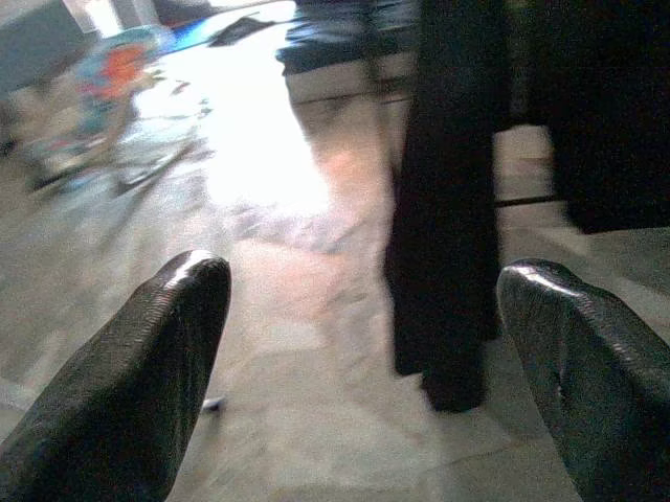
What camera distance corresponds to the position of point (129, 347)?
0.201 feet

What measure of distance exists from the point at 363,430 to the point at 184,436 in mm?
689

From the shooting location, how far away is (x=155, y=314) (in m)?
0.068

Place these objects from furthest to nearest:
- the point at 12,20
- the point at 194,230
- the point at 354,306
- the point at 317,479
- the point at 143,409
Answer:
1. the point at 194,230
2. the point at 354,306
3. the point at 317,479
4. the point at 12,20
5. the point at 143,409

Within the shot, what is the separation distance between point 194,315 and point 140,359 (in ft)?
0.058

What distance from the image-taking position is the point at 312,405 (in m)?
0.756

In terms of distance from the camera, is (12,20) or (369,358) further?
(369,358)

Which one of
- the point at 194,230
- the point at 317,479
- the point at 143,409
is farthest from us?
the point at 194,230

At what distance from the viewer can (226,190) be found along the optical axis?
1237 millimetres

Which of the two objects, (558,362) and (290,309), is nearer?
(558,362)

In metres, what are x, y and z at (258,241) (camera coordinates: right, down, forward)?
(-0.197, -0.028, 1.066)

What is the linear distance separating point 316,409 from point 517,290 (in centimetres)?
71.5

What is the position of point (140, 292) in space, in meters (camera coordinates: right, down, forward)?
(-0.035, 0.007, 0.076)

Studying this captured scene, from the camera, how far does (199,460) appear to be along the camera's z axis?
0.718 meters

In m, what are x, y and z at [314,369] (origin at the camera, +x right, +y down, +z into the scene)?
(-0.040, 0.223, 0.801)

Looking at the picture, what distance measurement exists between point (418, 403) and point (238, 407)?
1.074 feet

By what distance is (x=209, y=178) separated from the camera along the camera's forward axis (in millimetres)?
1293

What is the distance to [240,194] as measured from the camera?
1215 mm

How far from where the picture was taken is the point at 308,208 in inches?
44.27

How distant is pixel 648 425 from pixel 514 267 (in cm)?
4.4

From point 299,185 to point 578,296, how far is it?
115.2cm

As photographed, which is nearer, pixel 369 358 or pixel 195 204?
pixel 369 358

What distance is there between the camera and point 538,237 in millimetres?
930
